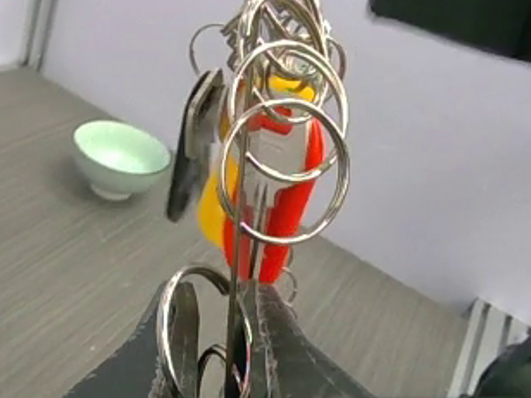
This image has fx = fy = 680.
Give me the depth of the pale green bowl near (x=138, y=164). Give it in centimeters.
78.1
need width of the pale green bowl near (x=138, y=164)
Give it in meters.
0.108
